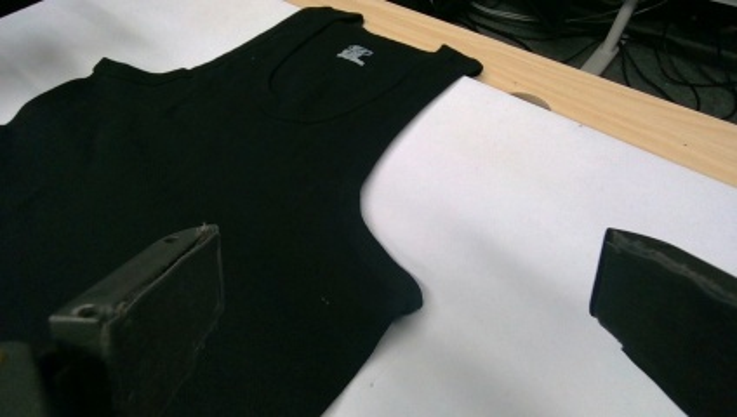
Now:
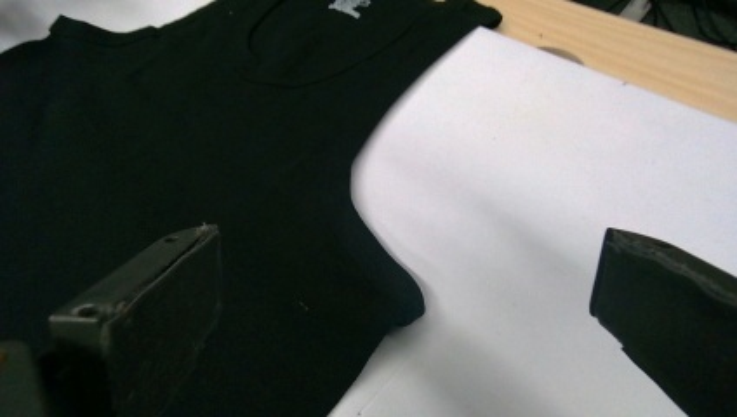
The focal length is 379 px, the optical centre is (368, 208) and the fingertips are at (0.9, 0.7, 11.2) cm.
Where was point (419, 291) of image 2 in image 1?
[418, 288]
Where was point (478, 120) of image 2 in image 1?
[464, 153]
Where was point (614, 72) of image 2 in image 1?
[573, 115]
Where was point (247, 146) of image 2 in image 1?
[272, 172]
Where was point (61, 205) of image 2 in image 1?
[114, 219]
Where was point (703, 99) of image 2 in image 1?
[644, 139]
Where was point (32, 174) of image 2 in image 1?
[87, 193]
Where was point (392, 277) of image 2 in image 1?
[396, 276]
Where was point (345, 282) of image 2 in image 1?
[357, 281]
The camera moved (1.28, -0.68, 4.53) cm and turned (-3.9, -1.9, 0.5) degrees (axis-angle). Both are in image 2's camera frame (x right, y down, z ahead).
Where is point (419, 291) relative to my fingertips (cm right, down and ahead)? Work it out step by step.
Same point in image 1: (418, 288)
Lens distortion: small
Corrected for the turn = (418, 288) rotated by (3.9, 1.9, -0.5) degrees = (431, 261)
Parallax in y = 261 - 291 = -30 px
Pixels from centre = 261 - 208 = 53 px
Depth = (focal length * move down - pixels from centre * move ahead) / parallax = (379 * (-0.68) - 53 * 4.53) / (-30) = (-257.72 - 240.09) / (-30) = -497.81 / (-30) = 16.6 cm
Right of the camera = (x - centre x) * depth / focal length = (419 - 368) * 16.6 / 379 = 2.2 cm
Down from the camera = (y - centre y) * depth / focal length = (291 - 208) * 16.6 / 379 = 3.6 cm
From the fingertips = (right, down, depth) - fingertips = (2.2, 3.6, 16.6) - (0.9, 0.7, 11.2) = (1.3, 2.9, 5.4) cm
Between the fingers? no
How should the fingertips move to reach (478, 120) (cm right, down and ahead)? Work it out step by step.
Same point in image 1: (464, 153)
Lens distortion: small
Corrected for the turn = (464, 153) rotated by (3.9, 1.9, -0.5) degrees = (478, 125)
Parallax in y = 125 - 120 = 5 px, too small to triangulate
Depth ~ 22.8 cm
Right of the camera = (x - centre x) * depth / focal length = (478 - 368) * 22.8 / 379 = 6.6 cm
Down from the camera = (y - centre y) * depth / focal length = (120 - 208) * 22.8 / 379 = -5.3 cm
From the fingertips = (right, down, depth) - fingertips = (6.6, -5.3, 22.8) - (0.9, 0.7, 11.2) = (5.7, -6.0, 11.6) cm
Between the fingers? no
